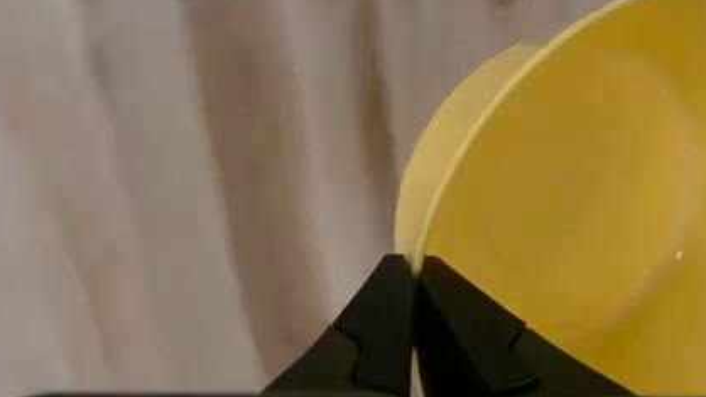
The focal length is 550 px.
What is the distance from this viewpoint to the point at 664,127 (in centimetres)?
14.3

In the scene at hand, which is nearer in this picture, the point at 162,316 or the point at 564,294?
the point at 564,294

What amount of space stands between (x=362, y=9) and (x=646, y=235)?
0.16m

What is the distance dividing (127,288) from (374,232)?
124 mm

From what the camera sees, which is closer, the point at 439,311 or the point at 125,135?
the point at 439,311

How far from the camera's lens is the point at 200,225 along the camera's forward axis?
0.27 metres

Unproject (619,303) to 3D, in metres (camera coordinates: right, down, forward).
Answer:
(0.078, 0.031, 0.157)

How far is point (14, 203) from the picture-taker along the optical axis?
0.25 m

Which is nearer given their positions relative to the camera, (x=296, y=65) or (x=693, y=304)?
(x=693, y=304)

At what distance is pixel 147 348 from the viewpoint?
0.27 metres

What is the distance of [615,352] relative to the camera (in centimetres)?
15.2

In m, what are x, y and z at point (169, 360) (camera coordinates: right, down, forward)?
(-0.092, 0.082, 0.277)

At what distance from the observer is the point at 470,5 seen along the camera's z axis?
264 mm

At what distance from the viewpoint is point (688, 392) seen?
140 millimetres

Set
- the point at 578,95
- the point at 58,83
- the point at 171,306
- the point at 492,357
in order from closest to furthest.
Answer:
the point at 492,357
the point at 578,95
the point at 58,83
the point at 171,306

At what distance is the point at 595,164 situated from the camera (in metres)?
0.14

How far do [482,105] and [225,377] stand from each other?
0.754ft

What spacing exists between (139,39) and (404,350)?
0.733ft

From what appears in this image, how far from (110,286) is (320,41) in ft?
0.51

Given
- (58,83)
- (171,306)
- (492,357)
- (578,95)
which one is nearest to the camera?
(492,357)

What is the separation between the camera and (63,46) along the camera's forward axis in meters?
0.24

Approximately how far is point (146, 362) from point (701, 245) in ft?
0.81

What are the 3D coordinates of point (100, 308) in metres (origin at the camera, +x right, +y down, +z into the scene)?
(-0.122, 0.053, 0.267)
